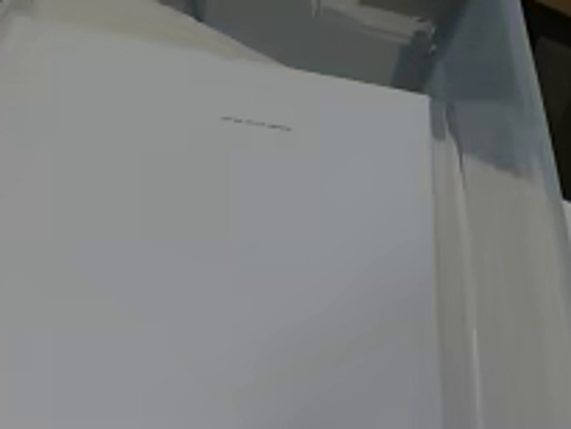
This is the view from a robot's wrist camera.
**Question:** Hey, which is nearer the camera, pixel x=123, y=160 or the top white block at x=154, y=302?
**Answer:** top white block at x=154, y=302

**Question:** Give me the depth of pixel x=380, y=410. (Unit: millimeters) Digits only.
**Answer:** 307

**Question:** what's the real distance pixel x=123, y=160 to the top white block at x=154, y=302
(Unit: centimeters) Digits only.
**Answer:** 8.2

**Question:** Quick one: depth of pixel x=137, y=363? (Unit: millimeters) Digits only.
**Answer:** 304

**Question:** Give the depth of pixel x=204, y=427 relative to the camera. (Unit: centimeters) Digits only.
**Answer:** 29.0

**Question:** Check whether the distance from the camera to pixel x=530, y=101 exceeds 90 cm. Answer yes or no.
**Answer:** No.

